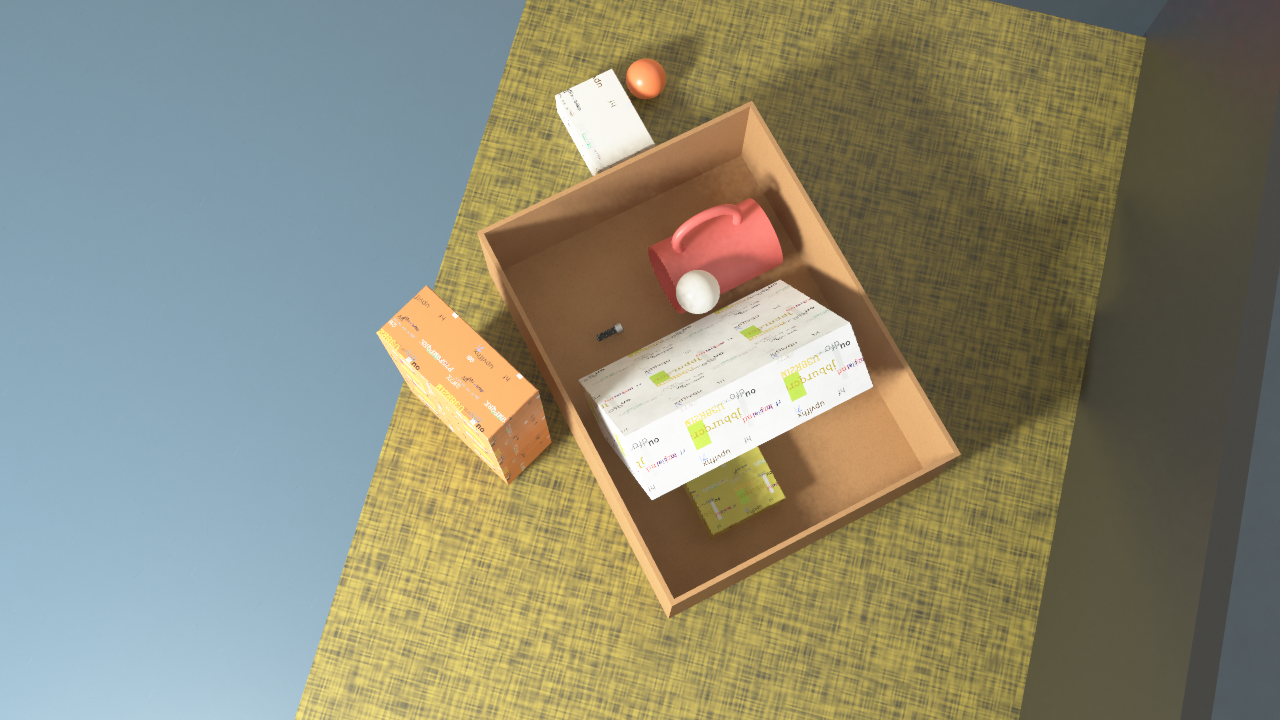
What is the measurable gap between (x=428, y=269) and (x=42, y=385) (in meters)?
0.635

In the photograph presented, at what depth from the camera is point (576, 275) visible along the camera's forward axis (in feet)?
4.803

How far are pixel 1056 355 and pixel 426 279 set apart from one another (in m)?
1.152

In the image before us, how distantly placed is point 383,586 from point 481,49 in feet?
4.167

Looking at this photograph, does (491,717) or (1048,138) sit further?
(1048,138)

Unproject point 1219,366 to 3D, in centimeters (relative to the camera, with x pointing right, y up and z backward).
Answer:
(42.9, -0.5, -104.4)

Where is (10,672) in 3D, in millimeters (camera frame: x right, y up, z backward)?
(-945, -469, -2119)

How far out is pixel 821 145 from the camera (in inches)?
59.39

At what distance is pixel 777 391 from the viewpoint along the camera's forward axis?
49.76 inches

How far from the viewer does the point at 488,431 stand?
1.207 meters

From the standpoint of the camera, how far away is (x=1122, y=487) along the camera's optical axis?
120.8 cm

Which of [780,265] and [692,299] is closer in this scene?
[692,299]

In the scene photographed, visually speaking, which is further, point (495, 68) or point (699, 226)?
point (495, 68)

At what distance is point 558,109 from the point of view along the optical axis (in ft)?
4.931

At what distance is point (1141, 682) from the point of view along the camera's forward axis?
1037 millimetres

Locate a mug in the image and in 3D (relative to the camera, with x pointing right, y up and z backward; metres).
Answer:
[718, 248], at (0.077, 0.110, -1.394)

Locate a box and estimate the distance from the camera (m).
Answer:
(603, 122), 1.471 m

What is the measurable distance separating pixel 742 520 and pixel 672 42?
0.533 meters

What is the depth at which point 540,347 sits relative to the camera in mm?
1321
